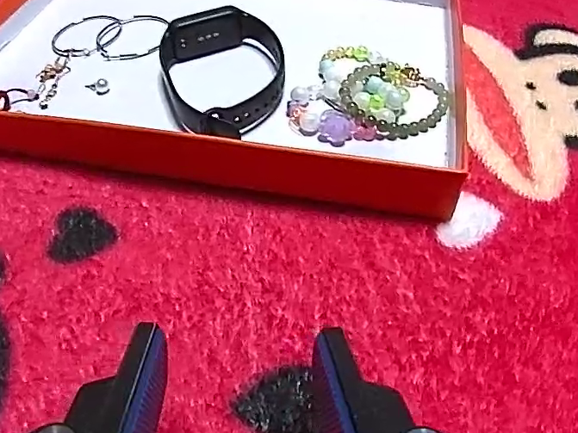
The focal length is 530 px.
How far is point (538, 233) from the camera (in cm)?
19.7
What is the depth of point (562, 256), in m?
0.187
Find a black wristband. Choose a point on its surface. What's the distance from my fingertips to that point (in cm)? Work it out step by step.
Where the fingertips would meet: pixel (240, 343), depth ≈ 12.9 cm
Black wristband: pixel (208, 32), depth ≈ 29.3 cm
Ahead = object depth − fingertip depth = 29.3 − 12.9 = 16.4 cm
Right of the fingertips ≈ -1.7 cm
Down from the fingertips ≈ -13.1 cm
Straight-line distance = √(ahead² + right² + down²) = √(16.4² + (-1.7)² + (-13.1)²) = 21.1 cm
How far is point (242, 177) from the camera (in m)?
0.225
